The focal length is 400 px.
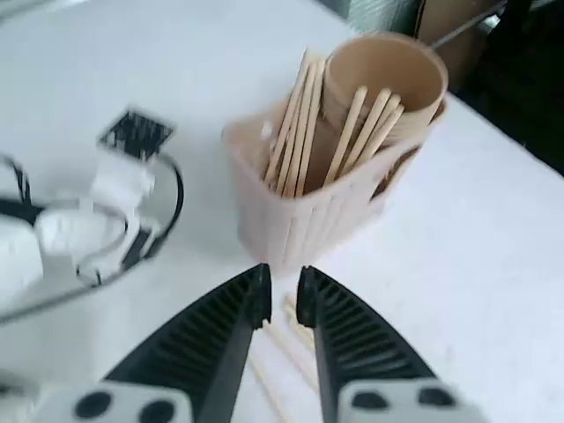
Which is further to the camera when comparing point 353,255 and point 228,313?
point 353,255

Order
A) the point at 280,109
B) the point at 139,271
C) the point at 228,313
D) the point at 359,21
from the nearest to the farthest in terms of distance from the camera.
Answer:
the point at 228,313, the point at 280,109, the point at 139,271, the point at 359,21

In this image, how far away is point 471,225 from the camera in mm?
404

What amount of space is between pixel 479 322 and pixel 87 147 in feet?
1.426

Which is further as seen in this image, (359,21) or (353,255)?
(359,21)

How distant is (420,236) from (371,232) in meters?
0.049

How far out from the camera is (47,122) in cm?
45.4

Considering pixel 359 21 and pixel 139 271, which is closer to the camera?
pixel 139 271

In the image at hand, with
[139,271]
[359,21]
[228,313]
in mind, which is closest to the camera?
[228,313]

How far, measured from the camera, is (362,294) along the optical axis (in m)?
0.366

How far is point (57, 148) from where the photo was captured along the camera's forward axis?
0.436 metres

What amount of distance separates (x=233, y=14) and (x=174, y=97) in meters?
0.175

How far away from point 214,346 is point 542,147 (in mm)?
765

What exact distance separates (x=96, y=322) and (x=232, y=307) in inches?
11.33

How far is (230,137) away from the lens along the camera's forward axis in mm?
259

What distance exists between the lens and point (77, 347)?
33.5cm

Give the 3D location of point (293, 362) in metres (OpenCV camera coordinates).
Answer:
(0.003, 0.127, 0.336)

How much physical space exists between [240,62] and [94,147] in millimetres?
209

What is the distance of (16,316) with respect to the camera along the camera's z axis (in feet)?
1.135

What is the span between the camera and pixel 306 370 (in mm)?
334

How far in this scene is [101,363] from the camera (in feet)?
1.081

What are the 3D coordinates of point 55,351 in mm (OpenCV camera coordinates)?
(-196, 117, 334)

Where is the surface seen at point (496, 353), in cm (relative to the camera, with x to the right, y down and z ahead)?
(17.9, 12.3, 34.5)
